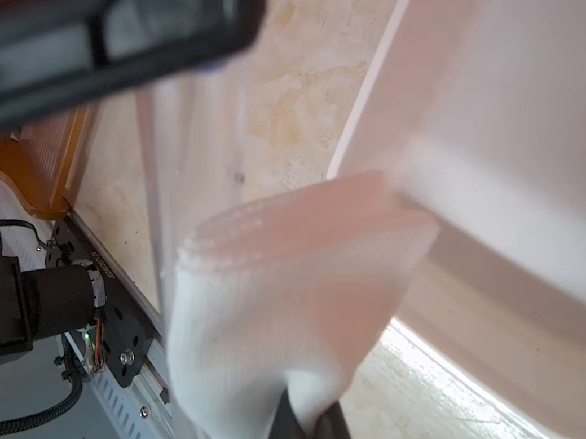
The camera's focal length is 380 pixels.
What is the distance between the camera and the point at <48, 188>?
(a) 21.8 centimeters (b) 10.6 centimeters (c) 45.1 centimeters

c

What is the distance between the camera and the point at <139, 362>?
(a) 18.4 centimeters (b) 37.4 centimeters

b

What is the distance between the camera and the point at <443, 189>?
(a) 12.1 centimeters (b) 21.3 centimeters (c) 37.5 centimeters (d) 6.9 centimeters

b

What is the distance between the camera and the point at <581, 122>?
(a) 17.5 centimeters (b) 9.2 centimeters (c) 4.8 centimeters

a

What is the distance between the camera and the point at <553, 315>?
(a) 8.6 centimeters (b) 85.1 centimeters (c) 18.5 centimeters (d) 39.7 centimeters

c

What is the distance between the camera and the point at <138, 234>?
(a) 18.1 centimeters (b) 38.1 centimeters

b

